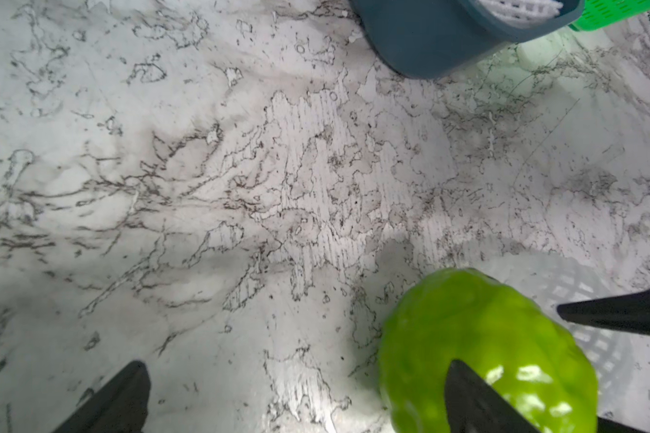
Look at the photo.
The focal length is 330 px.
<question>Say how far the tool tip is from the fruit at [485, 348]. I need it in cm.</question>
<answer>6.5</answer>
